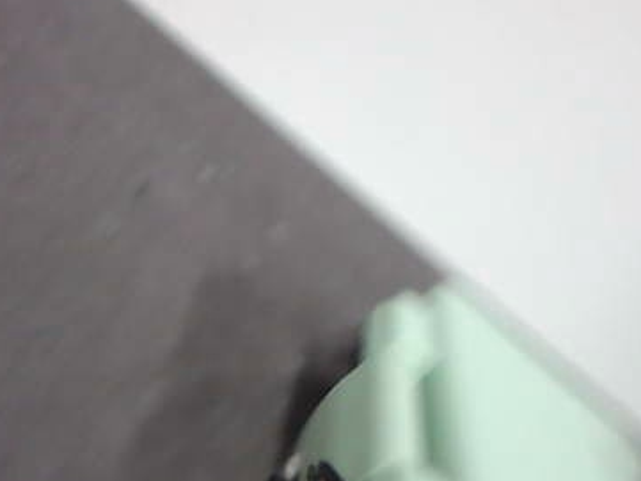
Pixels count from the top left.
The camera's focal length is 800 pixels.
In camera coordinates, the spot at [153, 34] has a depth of 26.1 inches.
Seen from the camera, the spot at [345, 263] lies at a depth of 23.2 inches.
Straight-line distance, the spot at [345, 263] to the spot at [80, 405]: 12.2 inches.
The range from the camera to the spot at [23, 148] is 15.9 inches.
